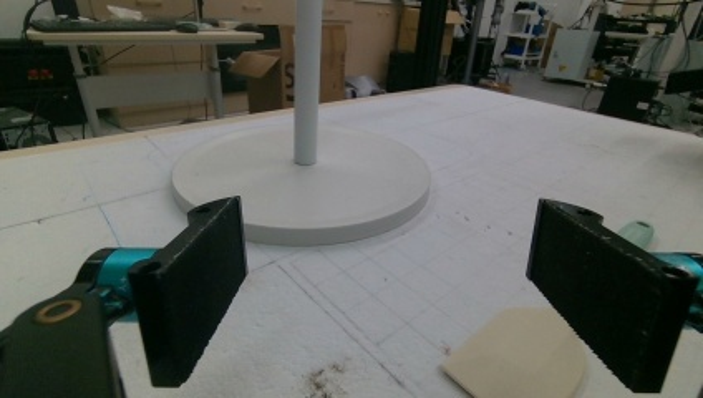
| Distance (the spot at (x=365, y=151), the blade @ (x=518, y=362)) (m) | 0.22 |
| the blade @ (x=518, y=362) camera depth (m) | 0.16 |
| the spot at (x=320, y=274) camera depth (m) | 0.20 |
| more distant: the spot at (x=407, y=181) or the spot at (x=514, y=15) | spot at (x=514, y=15) |
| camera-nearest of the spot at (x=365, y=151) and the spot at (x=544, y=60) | spot at (x=365, y=151) |
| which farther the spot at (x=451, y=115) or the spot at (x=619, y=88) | spot at (x=619, y=88) |
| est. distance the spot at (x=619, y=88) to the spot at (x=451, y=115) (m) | 3.01 |
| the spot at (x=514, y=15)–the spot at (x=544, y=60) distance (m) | 0.79 |
